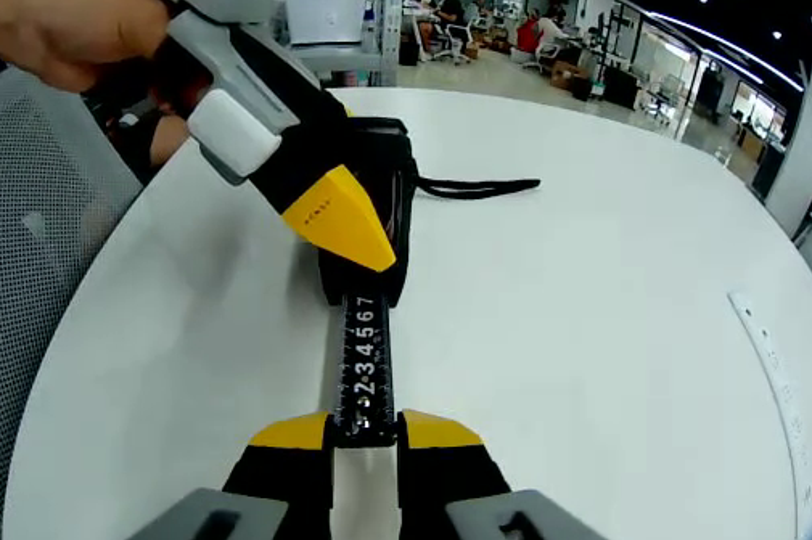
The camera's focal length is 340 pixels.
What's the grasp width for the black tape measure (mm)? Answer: Width-wise, the black tape measure comes in at 19 mm.
